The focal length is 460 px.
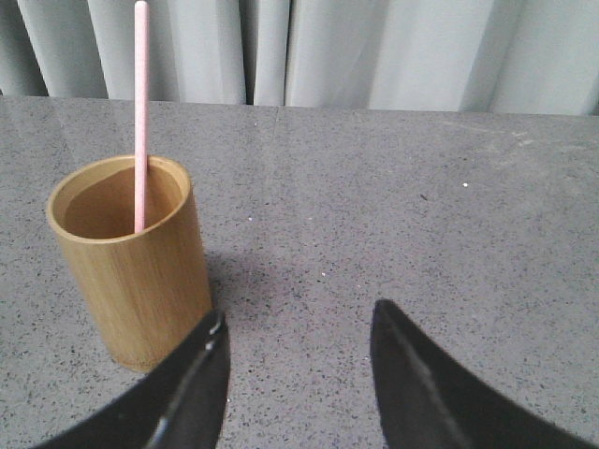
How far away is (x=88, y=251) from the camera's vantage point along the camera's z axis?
240mm

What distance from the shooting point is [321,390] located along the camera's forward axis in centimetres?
31.4

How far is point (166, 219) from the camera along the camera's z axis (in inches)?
9.86

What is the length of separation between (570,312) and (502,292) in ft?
0.169

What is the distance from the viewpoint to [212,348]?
0.091 metres

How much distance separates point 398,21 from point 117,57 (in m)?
0.362

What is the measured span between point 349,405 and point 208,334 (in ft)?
0.786

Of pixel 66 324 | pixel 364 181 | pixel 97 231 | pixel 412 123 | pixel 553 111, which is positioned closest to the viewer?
pixel 97 231

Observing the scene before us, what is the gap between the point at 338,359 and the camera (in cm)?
33.2

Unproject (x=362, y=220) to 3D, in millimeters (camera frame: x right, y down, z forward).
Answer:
(64, 6, 449)

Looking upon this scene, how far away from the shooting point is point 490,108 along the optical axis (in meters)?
0.664

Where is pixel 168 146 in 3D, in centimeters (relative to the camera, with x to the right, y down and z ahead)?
(-15.1, -7.9, 54.3)

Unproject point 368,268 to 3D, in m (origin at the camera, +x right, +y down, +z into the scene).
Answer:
(0.062, 0.048, 0.401)

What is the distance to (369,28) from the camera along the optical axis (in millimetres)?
591

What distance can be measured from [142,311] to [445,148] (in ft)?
1.336

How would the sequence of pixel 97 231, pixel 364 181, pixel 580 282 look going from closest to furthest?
pixel 97 231 → pixel 580 282 → pixel 364 181

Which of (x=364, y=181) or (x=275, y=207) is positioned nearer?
(x=275, y=207)

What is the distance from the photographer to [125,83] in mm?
622

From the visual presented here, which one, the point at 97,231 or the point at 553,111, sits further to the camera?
the point at 553,111

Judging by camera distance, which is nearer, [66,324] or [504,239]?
[66,324]

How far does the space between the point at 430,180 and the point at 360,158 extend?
81mm

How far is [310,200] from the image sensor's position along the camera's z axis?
47.2 centimetres

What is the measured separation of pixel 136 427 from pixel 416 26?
1.977ft
